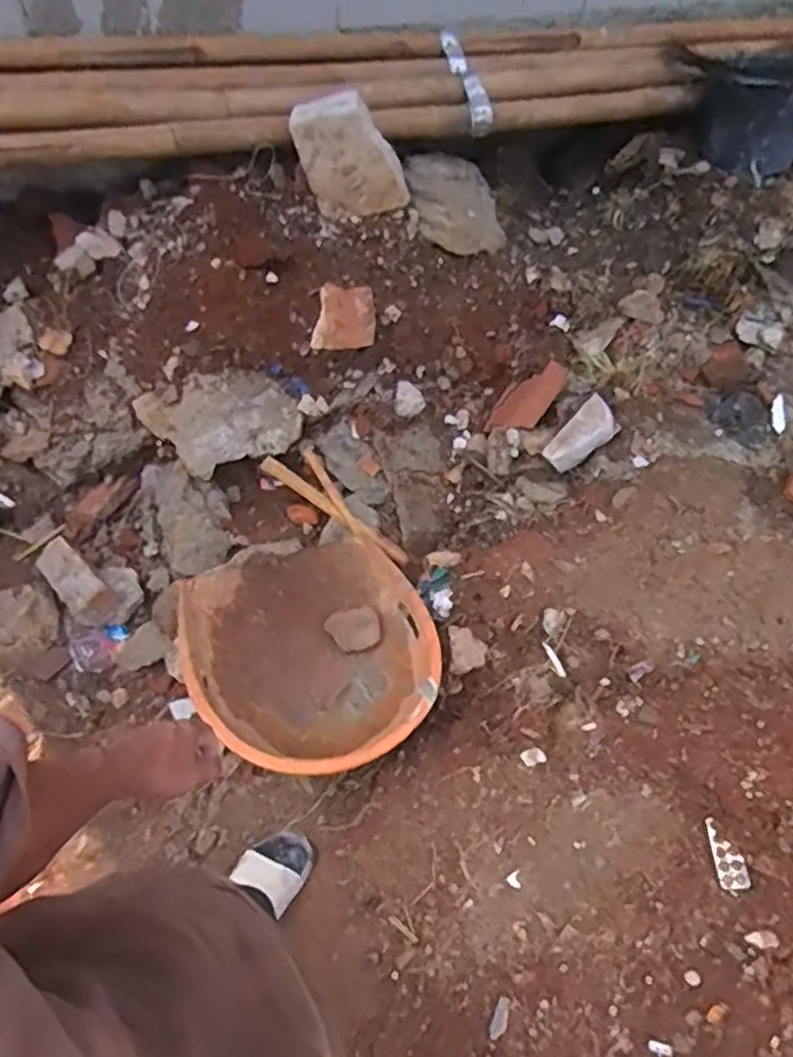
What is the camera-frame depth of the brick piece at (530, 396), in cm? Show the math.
Edge pixels: (556, 361), (502, 429)
Real size parallel to the image plane ≈ 18.1 cm
Size in the image = sqrt((556 - 502)^2 + (429 - 361)^2) = 87 px
Focal length ≈ 690 px
Distance from the camera = focal length * real size / size in the image = 690 * 18.1 / 87 = 143.6 cm
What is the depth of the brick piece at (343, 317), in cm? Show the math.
Edge pixels: (329, 283), (329, 351)
Real size parallel to the image plane ≈ 13.3 cm
Size in the image = 351 - 283 = 68 px
Distance from the camera = focal length * real size / size in the image = 690 * 13.3 / 68 = 135.0 cm
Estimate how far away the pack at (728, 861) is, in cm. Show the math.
Edge pixels: (712, 819), (731, 894)
Real size parallel to the image plane ≈ 11.6 cm
Size in the image = sqrt((731 - 712)^2 + (894 - 819)^2) = 77 px
Distance from the camera = focal length * real size / size in the image = 690 * 11.6 / 77 = 103.9 cm
